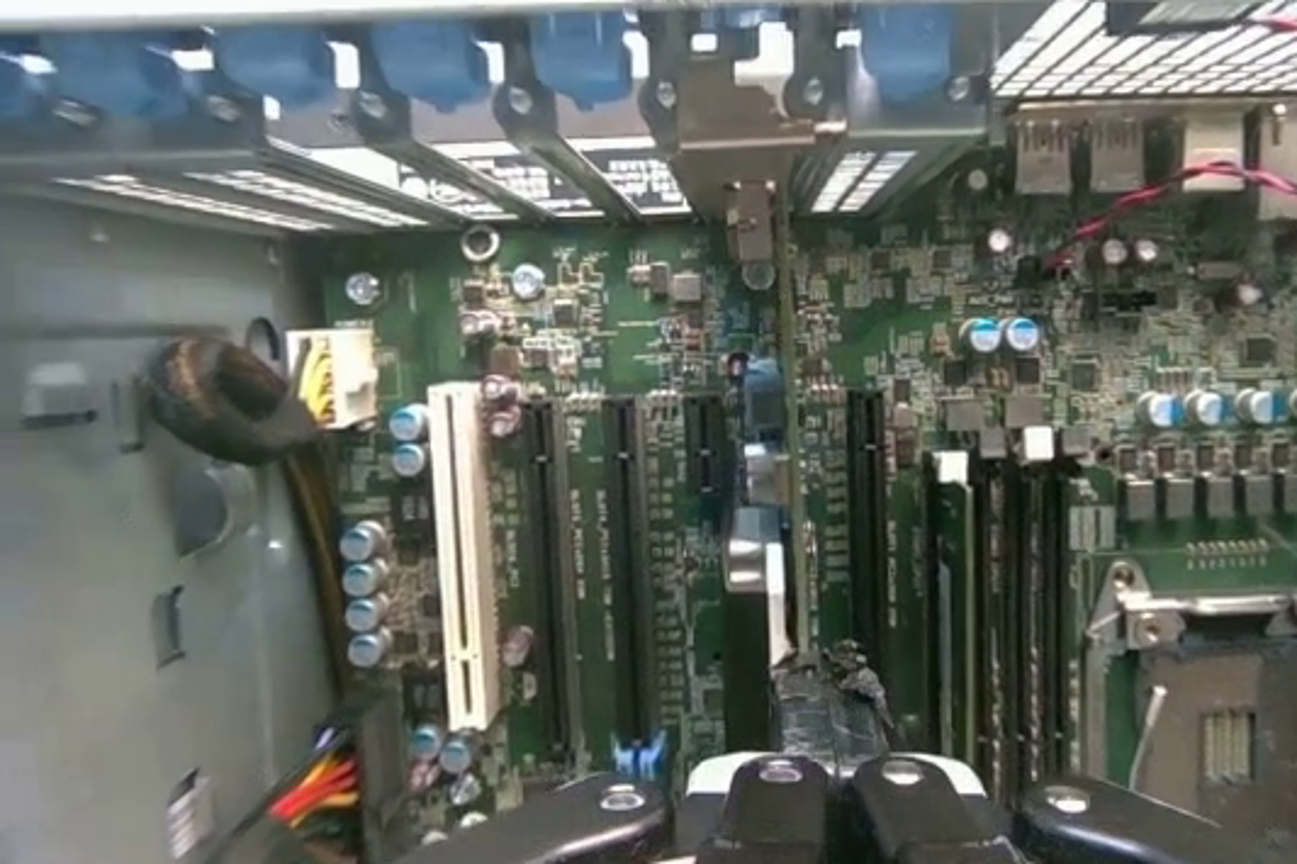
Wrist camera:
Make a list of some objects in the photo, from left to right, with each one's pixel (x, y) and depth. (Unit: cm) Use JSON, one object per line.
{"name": "blue plastic latch", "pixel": [118, 74], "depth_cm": 12.0}
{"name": "blue plastic latch", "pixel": [293, 66], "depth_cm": 12.2}
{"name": "multicolored wire bundle", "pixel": [329, 784], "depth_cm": 21.9}
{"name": "blue plastic latch", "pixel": [441, 64], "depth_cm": 12.1}
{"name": "white expansion slot", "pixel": [456, 434], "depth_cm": 23.4}
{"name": "black memory slot", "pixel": [543, 453], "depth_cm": 24.2}
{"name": "blue plastic latch", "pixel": [585, 59], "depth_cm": 12.2}
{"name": "blue plastic latch", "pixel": [624, 758], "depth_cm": 24.4}
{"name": "black memory slot", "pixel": [626, 451], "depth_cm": 24.4}
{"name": "blue plastic latch", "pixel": [650, 758], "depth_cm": 24.4}
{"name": "black memory slot", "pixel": [704, 412], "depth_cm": 24.4}
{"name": "black memory slot", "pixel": [865, 427], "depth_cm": 24.3}
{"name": "blue plastic latch", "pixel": [906, 49], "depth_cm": 12.3}
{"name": "black memory slot", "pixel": [1054, 619], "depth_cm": 24.9}

